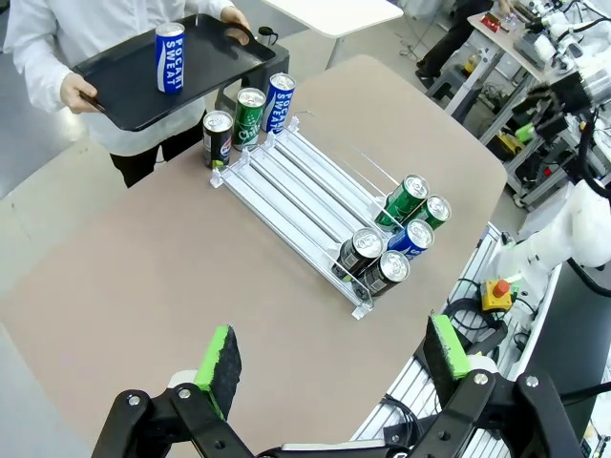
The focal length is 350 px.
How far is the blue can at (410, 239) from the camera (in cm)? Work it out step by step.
Actual size ≈ 5.0 cm
Opposite edges: (402, 229), (422, 252)
Size in pixels = √((422 − 402)² + (252 − 229)²) = 30 px
Distance from the camera = focal length × actual size ÷ size in pixels = 350 × 5.0 ÷ 30 = 58.3 cm
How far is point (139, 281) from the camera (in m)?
0.53
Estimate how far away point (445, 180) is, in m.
0.82
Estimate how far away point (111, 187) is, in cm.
148.3
